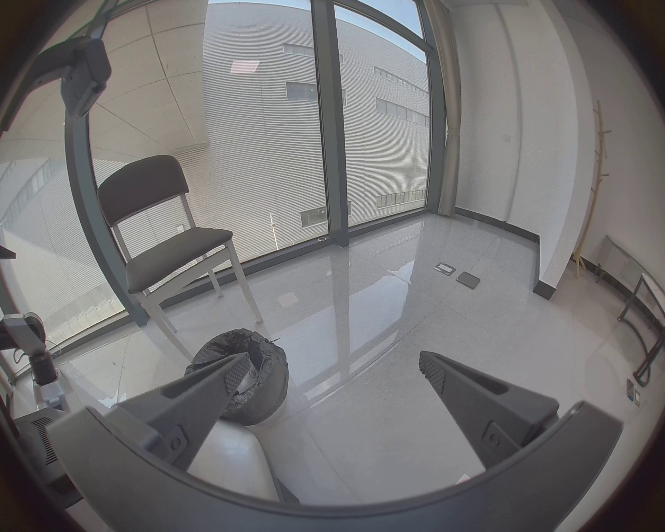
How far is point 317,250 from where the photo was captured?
132.3cm

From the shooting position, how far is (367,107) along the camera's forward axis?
3.736 feet

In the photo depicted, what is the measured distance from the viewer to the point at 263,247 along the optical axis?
1.180 meters

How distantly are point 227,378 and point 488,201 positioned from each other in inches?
98.76

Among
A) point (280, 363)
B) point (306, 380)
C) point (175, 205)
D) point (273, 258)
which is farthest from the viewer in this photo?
point (273, 258)

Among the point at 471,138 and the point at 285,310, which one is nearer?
the point at 285,310

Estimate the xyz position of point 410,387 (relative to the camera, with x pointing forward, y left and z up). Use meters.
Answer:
(0.484, -0.256, -0.393)

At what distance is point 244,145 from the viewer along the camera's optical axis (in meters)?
0.851

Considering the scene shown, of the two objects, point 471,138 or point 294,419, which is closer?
point 294,419

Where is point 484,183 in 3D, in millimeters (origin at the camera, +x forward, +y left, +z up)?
(1527, -1738, 942)

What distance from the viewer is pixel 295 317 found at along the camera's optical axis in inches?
31.38

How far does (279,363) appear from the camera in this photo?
0.394m

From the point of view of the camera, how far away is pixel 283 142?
956 mm

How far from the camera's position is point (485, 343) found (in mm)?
551

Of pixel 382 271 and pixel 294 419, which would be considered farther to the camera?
pixel 382 271

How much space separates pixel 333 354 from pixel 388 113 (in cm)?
188.0

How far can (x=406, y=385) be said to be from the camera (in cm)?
49.3

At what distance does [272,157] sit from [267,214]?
0.364 meters

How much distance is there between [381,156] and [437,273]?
1.134m

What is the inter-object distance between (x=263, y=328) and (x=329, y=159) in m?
1.084

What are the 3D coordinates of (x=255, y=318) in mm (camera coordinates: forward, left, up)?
(763, 349, -239)

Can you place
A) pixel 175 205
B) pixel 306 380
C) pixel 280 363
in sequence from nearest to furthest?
pixel 280 363 < pixel 306 380 < pixel 175 205

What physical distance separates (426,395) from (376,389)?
0.548ft
